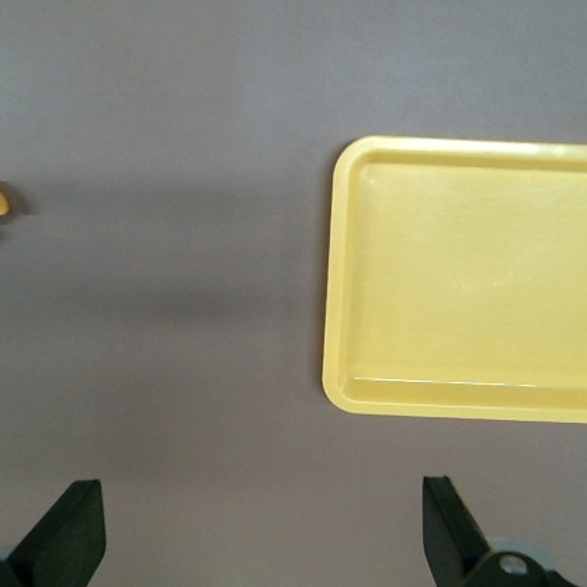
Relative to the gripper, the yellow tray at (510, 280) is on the right.
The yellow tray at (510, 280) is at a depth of 52 cm.
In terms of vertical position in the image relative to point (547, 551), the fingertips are further up.
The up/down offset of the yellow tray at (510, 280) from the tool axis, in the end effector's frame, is 3 cm up.
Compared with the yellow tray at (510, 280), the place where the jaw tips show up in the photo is lower.
